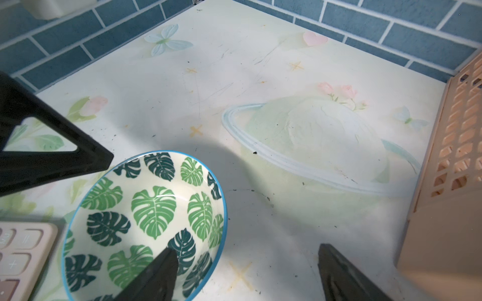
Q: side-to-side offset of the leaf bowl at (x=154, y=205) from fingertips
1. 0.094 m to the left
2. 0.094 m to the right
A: 1
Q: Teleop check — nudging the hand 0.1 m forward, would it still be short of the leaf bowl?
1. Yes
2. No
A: 2
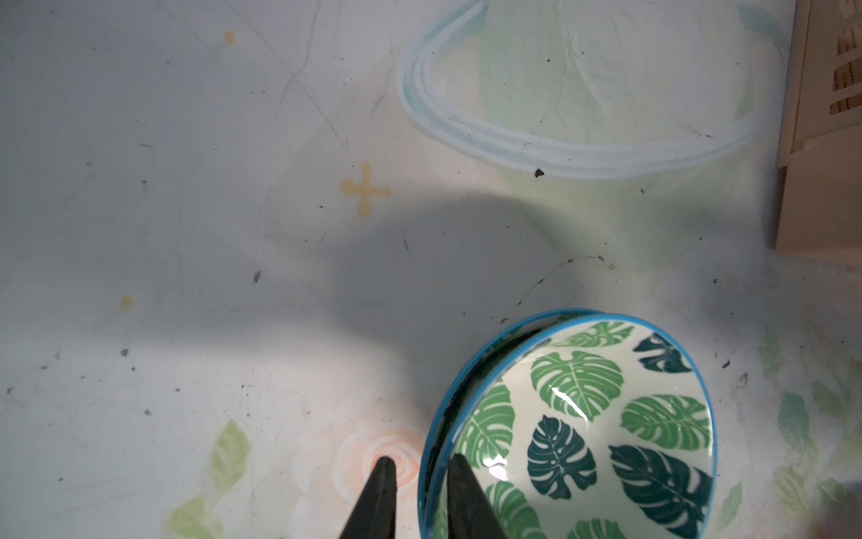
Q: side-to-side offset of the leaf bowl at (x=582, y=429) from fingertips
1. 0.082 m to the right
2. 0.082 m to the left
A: 1
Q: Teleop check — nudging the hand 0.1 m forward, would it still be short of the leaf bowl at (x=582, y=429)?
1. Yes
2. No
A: 2
